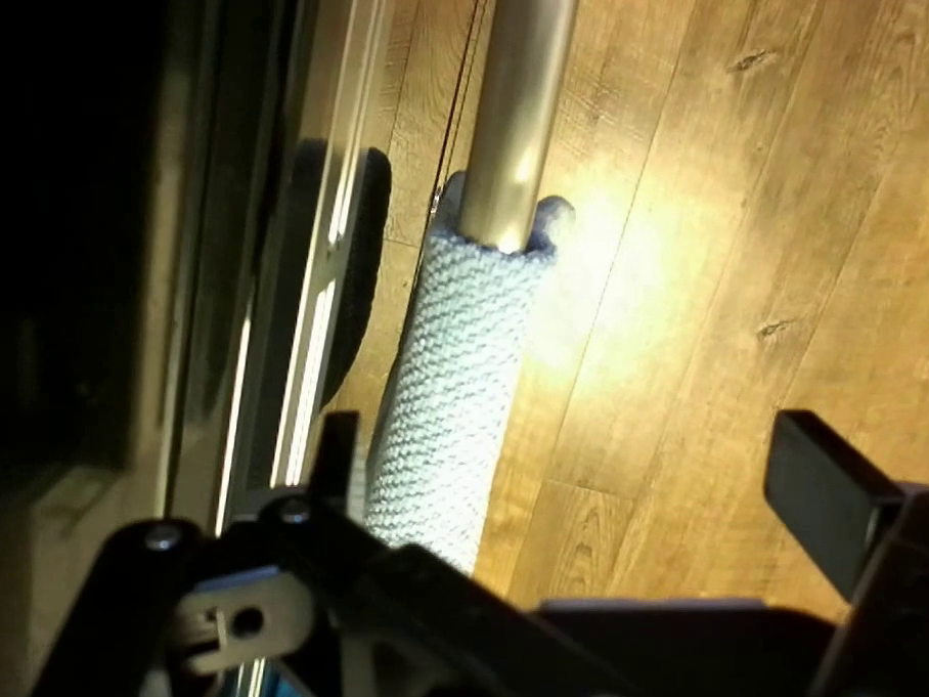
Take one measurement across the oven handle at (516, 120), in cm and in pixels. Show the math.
True span ≈ 2.2 cm
Opposite edges: (477, 114), (552, 127)
Span in pixels = √((552 - 477)² + (127 - 114)²) = 76 px
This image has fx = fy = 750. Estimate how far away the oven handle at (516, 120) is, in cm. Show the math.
Distance = focal length · true span / span in pixels = 750 · 2.2 / 76 = 21.7 cm
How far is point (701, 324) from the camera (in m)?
1.095
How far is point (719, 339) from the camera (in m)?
1.099
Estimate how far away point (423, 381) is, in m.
0.251
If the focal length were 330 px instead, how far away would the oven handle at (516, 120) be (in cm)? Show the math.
Distance = focal length · true span / span in pixels = 330 · 2.2 / 76 = 9.6 cm
